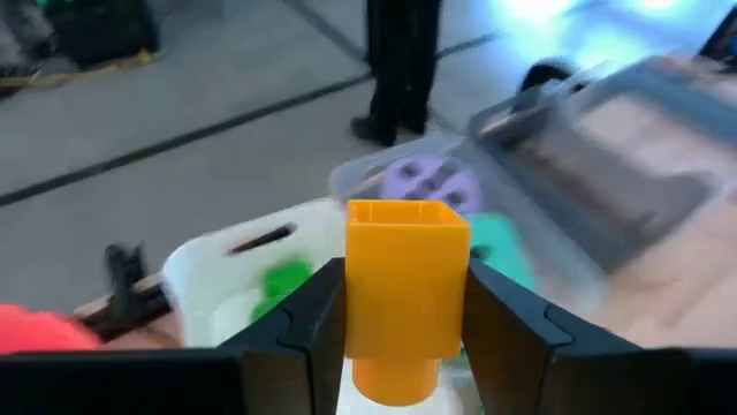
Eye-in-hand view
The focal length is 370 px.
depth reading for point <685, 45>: 2.49 m
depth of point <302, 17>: 2.64 m
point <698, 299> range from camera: 0.34 m
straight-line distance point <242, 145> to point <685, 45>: 2.95 m
